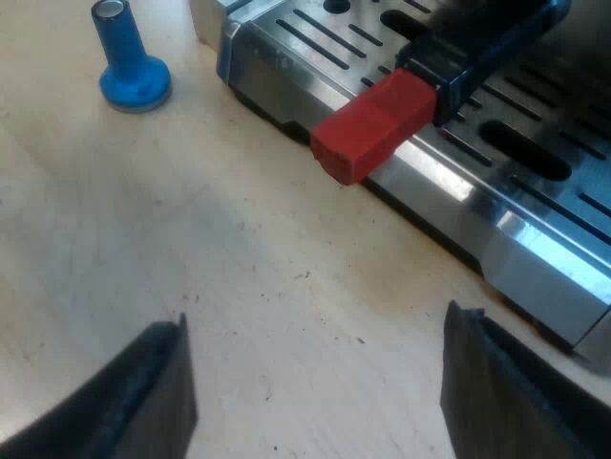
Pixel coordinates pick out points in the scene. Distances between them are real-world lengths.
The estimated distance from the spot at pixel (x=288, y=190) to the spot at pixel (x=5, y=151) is 20 cm.
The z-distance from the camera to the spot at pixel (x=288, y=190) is 39 cm.
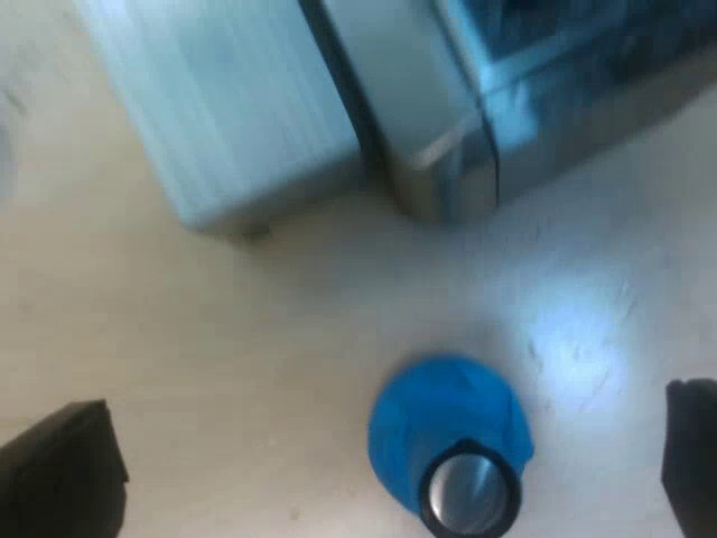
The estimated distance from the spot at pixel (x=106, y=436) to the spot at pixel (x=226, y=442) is 12 cm.
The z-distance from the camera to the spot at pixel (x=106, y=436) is 12 cm.
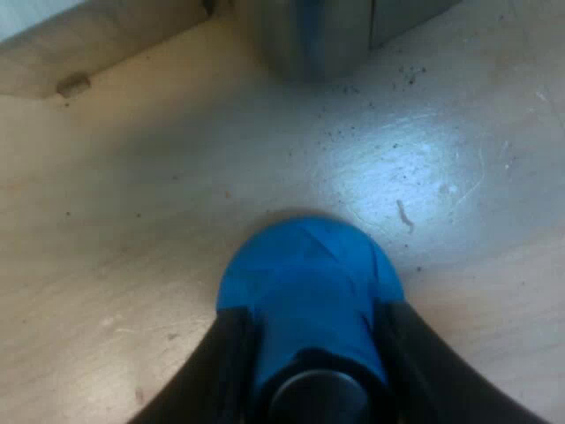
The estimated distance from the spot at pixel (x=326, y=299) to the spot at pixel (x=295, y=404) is 3 cm.
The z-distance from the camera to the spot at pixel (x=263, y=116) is 15 cm.
